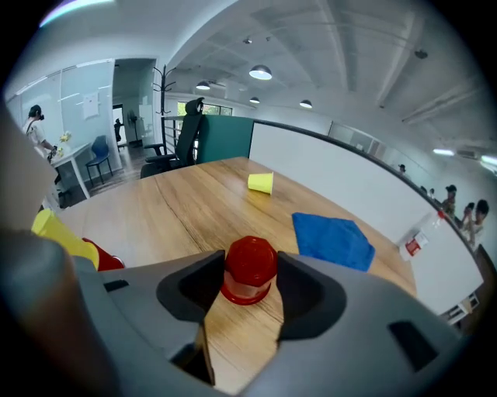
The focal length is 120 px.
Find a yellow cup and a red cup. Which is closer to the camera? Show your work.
Yellow cup: pixel (261, 182), depth ≈ 35.4 cm
Red cup: pixel (251, 262), depth ≈ 9.2 cm
Compare the depths: 9.2 < 35.4
Closer to the camera: red cup
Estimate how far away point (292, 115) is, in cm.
452.5
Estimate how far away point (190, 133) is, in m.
0.938
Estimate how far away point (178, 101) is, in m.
3.434
